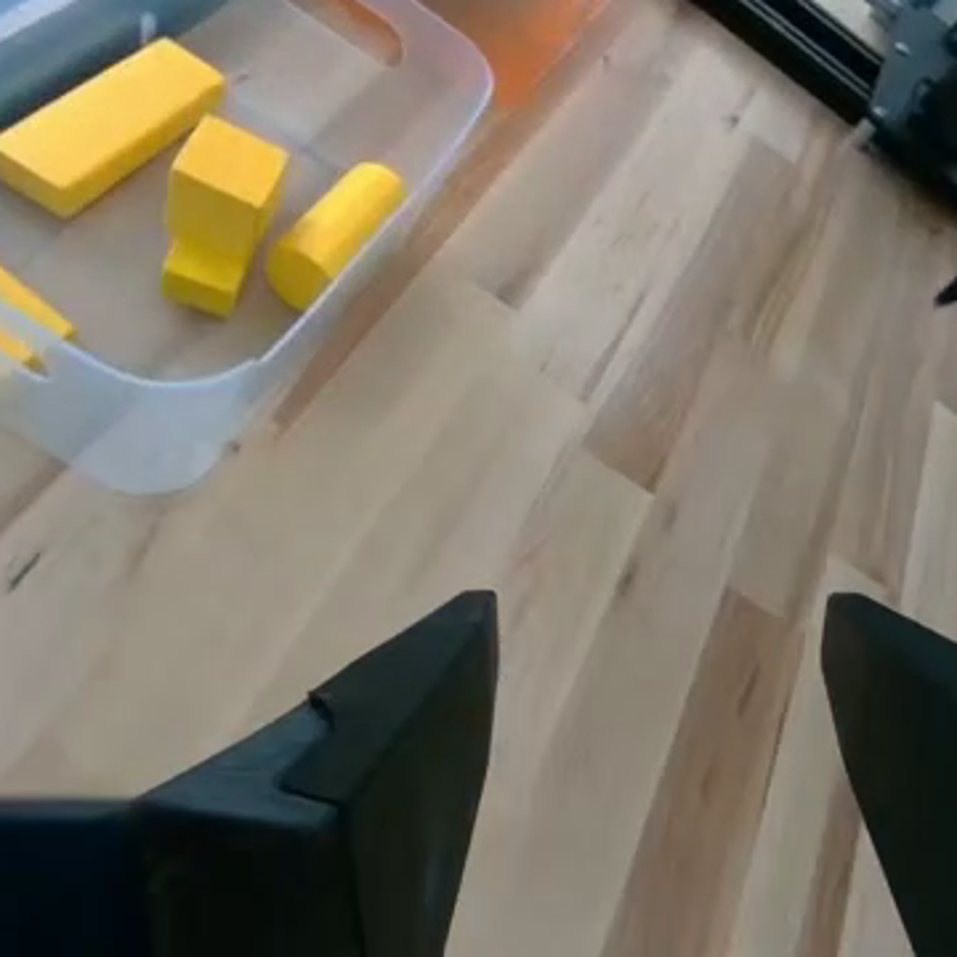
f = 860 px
Am I right that the yellow block seen at (70, 150) is wider than 60 mm? Yes or no? No
what is distance between the yellow block seen at (70, 150) and the yellow cube seen at (229, 163) 62 mm
